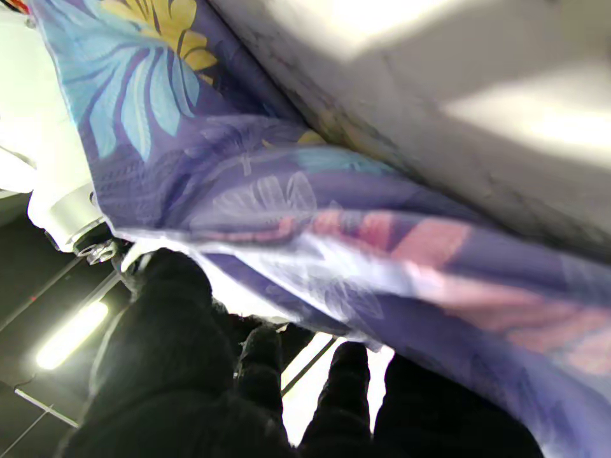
Question: I want to know how far the spot at pixel 164,372 is from the spot at pixel 58,388. Give it in cm. Roughly is fine. Spell it out.
Answer: three hundred seventy-eight centimetres

Question: Is the spot at pixel 22,158 at less than 51 centimetres from the camera?
Answer: yes

Question: Find the depth of the spot at pixel 53,173. Give it in cm. Roughly is fine. Spell it out.
Answer: twenty-one centimetres

